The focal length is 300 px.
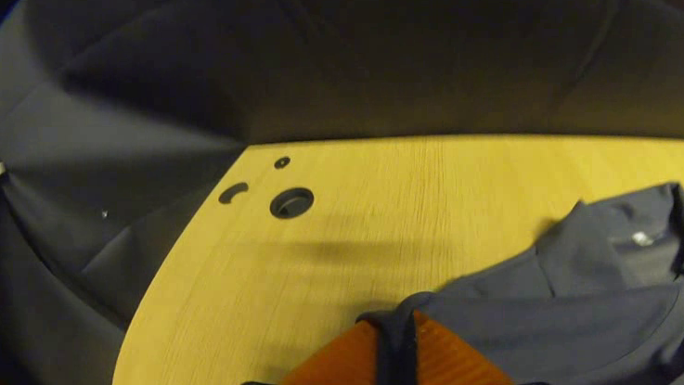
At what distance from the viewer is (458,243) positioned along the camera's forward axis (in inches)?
9.47

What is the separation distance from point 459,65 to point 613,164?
0.239 meters

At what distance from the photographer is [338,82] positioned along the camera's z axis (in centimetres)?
29.8

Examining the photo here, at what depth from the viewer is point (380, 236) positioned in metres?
0.270

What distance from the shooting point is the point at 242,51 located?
270 millimetres

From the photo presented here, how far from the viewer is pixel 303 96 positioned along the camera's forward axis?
0.326 metres

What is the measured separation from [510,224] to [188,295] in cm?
32.6

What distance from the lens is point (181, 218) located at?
48.8 centimetres

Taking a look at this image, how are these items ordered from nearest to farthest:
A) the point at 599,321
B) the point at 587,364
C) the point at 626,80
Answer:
the point at 587,364 → the point at 599,321 → the point at 626,80

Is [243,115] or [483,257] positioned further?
[243,115]

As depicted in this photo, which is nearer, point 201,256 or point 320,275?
point 320,275

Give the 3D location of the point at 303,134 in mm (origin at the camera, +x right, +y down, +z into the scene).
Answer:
(-54, -88, 396)

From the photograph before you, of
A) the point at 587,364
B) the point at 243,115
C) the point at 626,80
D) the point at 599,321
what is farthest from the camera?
the point at 243,115

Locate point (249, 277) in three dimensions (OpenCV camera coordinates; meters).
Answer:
(-0.091, 0.091, 0.266)

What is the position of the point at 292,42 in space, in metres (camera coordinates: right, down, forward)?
(-0.055, -0.164, 0.254)

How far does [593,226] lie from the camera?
19.3 cm

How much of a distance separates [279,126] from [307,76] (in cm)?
11.0

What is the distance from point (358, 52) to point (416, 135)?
0.156 metres

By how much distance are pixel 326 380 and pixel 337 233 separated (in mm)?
206

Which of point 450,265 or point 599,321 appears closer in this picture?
point 599,321

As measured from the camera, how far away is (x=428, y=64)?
254mm

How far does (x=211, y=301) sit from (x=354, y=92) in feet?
0.938

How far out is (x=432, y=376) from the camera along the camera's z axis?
0.081m
